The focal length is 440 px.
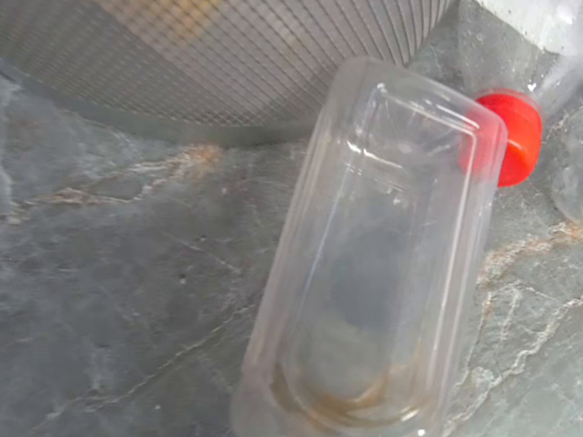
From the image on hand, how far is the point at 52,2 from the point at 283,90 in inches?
2.31

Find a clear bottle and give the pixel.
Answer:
(372, 261)

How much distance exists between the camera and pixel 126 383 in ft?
0.52

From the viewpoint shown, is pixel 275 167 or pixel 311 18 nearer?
pixel 311 18

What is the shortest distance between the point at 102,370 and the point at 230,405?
0.137 feet

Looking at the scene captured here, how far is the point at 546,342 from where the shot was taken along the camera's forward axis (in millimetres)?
171

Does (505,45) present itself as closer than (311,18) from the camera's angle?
No

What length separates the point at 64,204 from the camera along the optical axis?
0.17 meters

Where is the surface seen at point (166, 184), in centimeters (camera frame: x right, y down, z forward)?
(-4.2, -1.0, 17.7)

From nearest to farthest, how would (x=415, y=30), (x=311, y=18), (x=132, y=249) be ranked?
(x=311, y=18)
(x=415, y=30)
(x=132, y=249)

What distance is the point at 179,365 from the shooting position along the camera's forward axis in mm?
161

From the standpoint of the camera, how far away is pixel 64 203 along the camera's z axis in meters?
0.17

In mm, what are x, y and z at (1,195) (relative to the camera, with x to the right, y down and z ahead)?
(-90, -5, 172)

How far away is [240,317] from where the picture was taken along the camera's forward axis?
6.54 inches

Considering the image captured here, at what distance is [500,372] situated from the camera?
0.17 meters

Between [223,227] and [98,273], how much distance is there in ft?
0.14

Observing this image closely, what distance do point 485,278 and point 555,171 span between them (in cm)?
6.4

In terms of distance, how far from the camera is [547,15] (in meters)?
0.16
